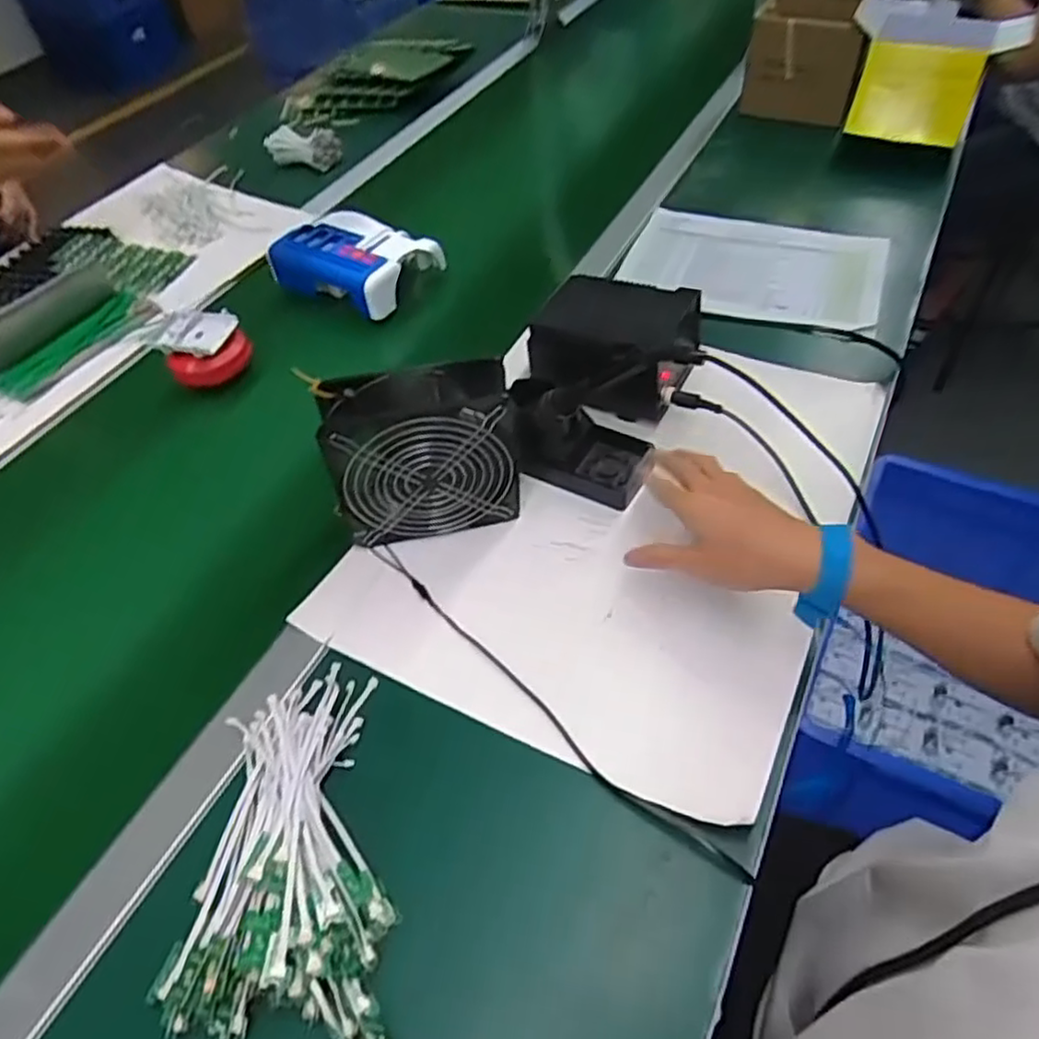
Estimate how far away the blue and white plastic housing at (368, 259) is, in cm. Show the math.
Edge pixels: (267, 253), (446, 267)
Physical size ≈ 22.6 cm
Apparent size = √((446 - 267)² + (267 - 253)²) = 180 px
Focal length ≈ 710 px
Distance from the camera = focal length · physical size / apparent size = 710 · 22.6 / 180 = 89.1 cm
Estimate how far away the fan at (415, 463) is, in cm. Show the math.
Edge pixels: (324, 461), (517, 433)
Physical size ≈ 16.5 cm
Apparent size = √((517 - 324)² + (461 - 433)²) = 195 px
Distance from the camera = focal length · physical size / apparent size = 710 · 16.5 / 195 = 60.1 cm
